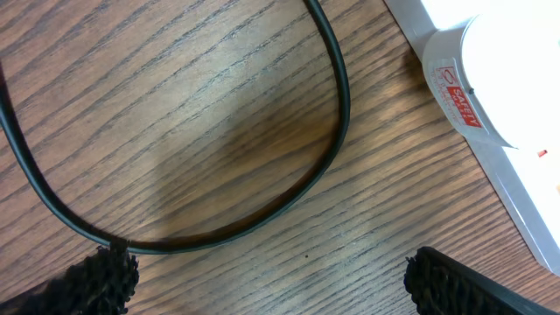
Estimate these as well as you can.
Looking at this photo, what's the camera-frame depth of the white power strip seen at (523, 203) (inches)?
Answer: Looks like 5.2 in.
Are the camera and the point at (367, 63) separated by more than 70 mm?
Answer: yes
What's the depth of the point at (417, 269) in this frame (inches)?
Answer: Depth: 3.7 in.
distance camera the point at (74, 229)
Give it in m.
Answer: The point at (74, 229) sits about 0.140 m away.
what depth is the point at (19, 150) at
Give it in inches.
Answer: Approximately 5.2 in.
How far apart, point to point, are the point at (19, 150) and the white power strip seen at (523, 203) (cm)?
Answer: I get 23.8 cm.
